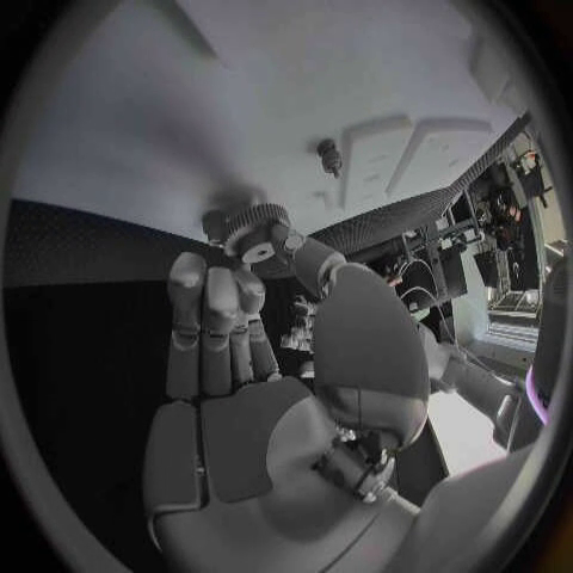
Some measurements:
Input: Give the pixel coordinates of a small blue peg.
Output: Can't see any small blue peg.
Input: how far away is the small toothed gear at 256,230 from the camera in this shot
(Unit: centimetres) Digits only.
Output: 11.9
